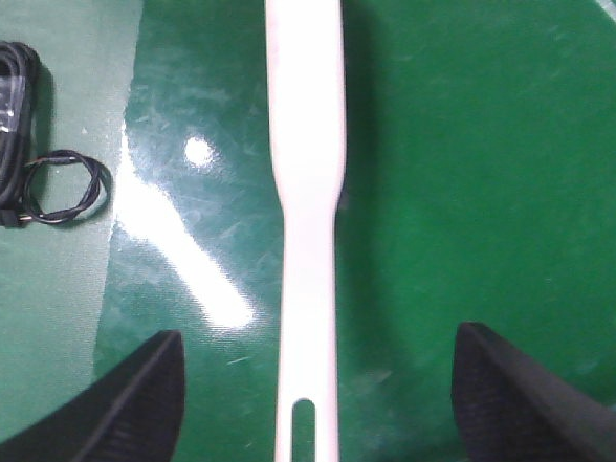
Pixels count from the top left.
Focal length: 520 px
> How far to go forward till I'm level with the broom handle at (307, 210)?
13.0 cm.
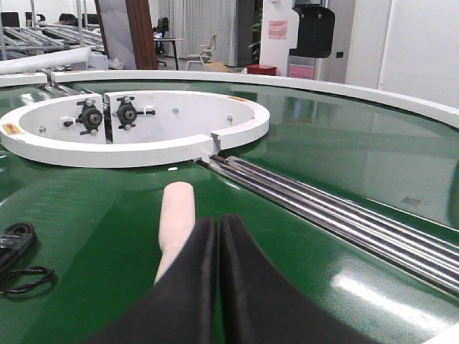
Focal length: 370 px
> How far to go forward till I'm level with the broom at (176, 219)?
23.9 cm.
